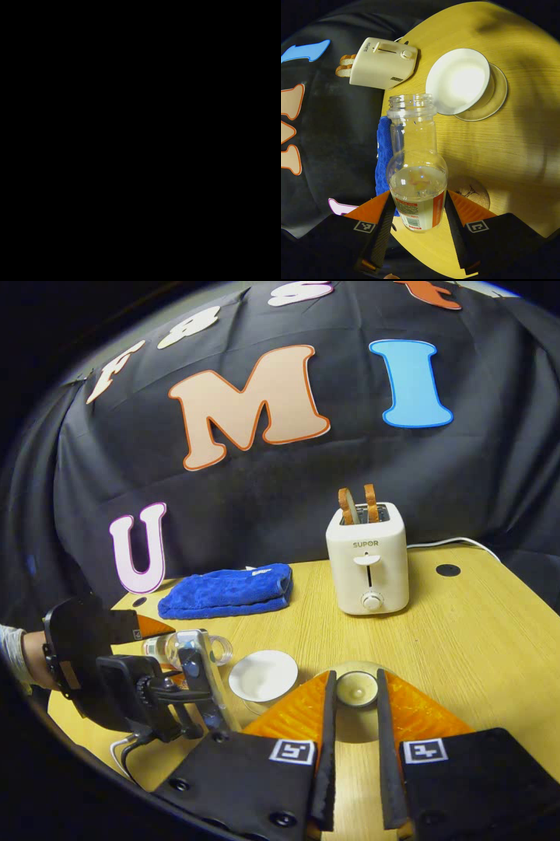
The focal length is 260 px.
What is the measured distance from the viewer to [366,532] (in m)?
0.342

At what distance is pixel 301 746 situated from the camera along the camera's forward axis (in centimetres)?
6.4

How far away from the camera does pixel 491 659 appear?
0.214 meters

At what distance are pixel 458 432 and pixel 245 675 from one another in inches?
26.08

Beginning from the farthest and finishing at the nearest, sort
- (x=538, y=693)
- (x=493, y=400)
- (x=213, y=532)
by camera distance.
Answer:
1. (x=213, y=532)
2. (x=493, y=400)
3. (x=538, y=693)

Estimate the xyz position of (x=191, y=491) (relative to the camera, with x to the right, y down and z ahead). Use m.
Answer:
(-0.270, -0.222, 0.679)

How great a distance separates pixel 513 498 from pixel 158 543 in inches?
39.83

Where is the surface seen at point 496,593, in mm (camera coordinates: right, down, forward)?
(381, 67, 321)

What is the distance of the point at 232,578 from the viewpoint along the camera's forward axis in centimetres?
66.3

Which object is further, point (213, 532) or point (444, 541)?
point (213, 532)

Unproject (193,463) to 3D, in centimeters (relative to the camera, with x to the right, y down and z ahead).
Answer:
(-25.6, -29.3, 61.7)

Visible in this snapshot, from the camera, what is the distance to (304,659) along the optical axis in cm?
35.0

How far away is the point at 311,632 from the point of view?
0.409 meters

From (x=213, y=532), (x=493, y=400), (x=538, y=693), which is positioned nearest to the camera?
(x=538, y=693)

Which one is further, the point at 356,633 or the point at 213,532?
the point at 213,532

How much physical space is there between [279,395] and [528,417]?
619 mm

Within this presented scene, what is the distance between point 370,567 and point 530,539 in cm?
52.0

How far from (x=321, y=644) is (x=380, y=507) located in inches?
12.95

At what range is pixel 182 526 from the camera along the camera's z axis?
29.17 inches

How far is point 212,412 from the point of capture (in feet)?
1.737

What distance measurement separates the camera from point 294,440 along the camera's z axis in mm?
543

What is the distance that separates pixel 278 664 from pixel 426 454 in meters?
0.557

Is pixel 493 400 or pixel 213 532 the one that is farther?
pixel 213 532
